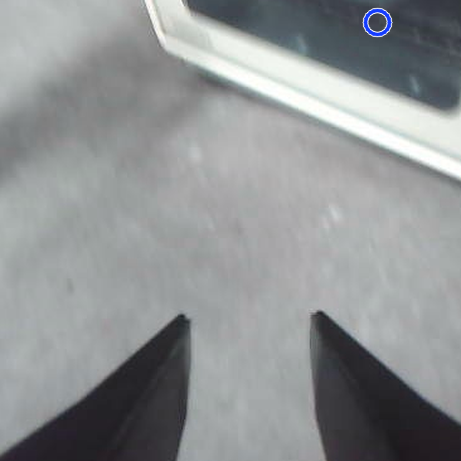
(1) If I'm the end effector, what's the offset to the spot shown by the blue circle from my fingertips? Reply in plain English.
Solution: 7.4 centimetres to the right, 4.7 centimetres up and 23.9 centimetres forward, gripper frame.
